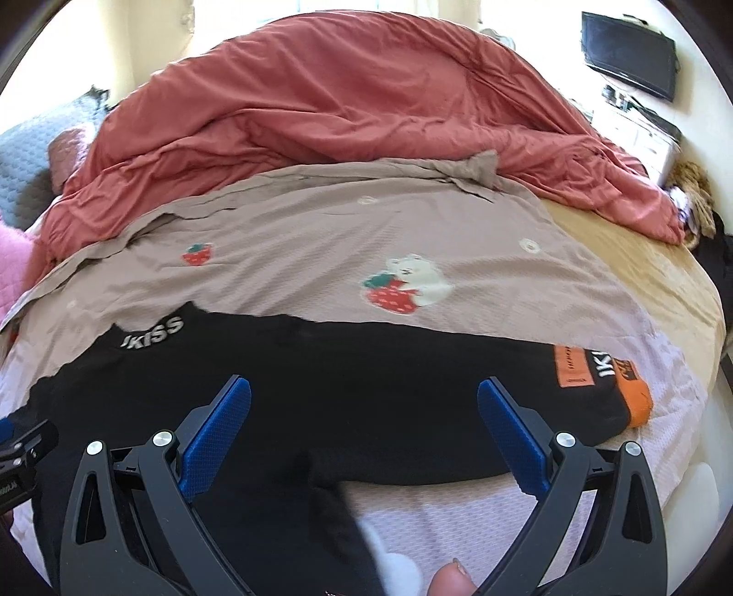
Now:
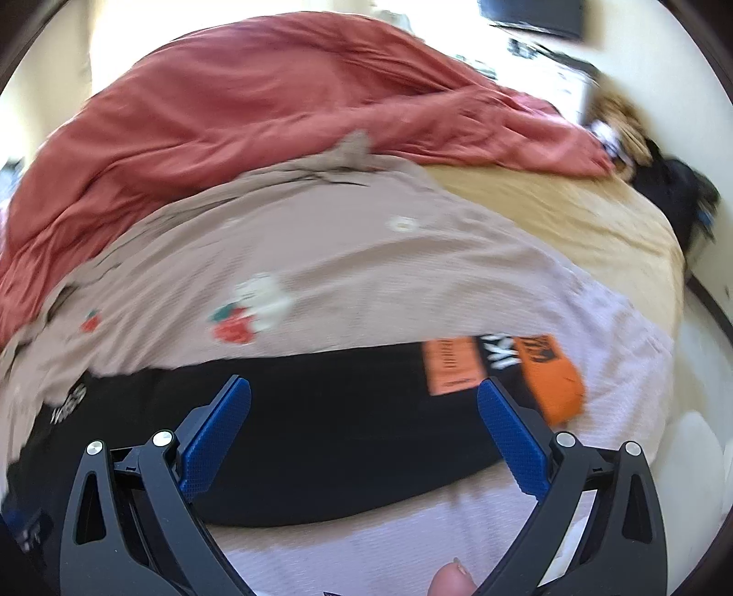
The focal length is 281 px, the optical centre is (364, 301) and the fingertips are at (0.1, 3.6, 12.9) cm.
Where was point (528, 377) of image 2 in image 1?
[620, 387]
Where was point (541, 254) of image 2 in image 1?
[630, 299]
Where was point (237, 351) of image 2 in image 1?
[398, 319]
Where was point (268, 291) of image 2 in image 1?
[425, 273]
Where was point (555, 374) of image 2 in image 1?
[636, 390]
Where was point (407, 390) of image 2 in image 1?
[542, 379]
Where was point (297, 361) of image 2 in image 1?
[458, 338]
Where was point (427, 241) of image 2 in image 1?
[551, 266]
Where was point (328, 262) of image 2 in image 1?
[478, 262]
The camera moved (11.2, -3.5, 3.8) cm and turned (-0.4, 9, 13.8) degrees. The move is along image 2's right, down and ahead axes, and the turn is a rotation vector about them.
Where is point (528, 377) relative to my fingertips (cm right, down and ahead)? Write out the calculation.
In image 1: (620, 387)
Lens distortion: too large to triangulate
Estimated depth ≈ 18.5 cm
Right of the camera ≈ 12.8 cm
Down from the camera ≈ 5.9 cm
From the fingertips = (right, down, depth) − fingertips = (12.8, 5.9, 18.5) − (0.1, 3.6, 12.9) = (12.7, 2.3, 5.6) cm
Between the fingers? no
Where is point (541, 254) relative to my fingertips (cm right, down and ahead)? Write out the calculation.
In image 1: (630, 299)
Lens distortion: too large to triangulate
Estimated depth ≈ 27.5 cm
Right of the camera ≈ 20.5 cm
Down from the camera ≈ -5.4 cm
From the fingertips = (right, down, depth) − fingertips = (20.5, -5.4, 27.5) − (0.1, 3.6, 12.9) = (20.4, -9.0, 14.6) cm
Between the fingers? no
